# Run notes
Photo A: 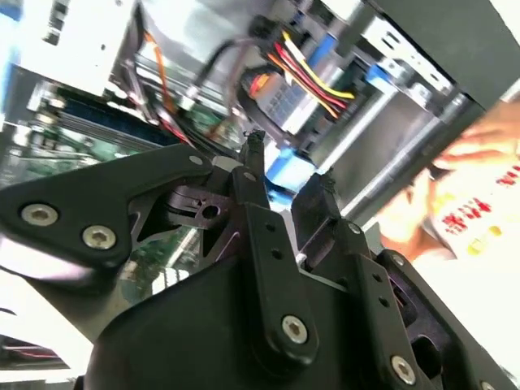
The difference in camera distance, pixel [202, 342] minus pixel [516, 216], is -550 mm.
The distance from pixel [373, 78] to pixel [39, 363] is 377 mm.
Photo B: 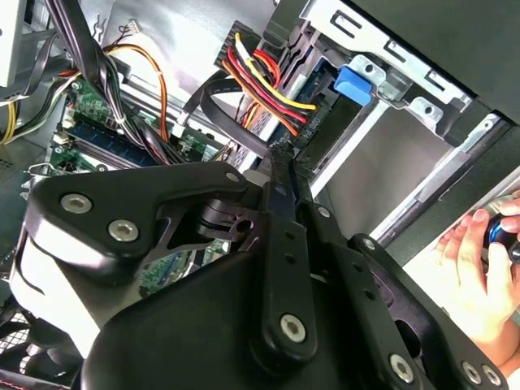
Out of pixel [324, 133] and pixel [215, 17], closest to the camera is pixel [324, 133].
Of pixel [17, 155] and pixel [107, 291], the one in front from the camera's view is pixel [107, 291].
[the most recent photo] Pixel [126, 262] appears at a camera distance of 68 mm.
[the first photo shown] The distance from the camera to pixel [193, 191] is 105 mm.
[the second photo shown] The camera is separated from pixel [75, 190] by 76 mm.
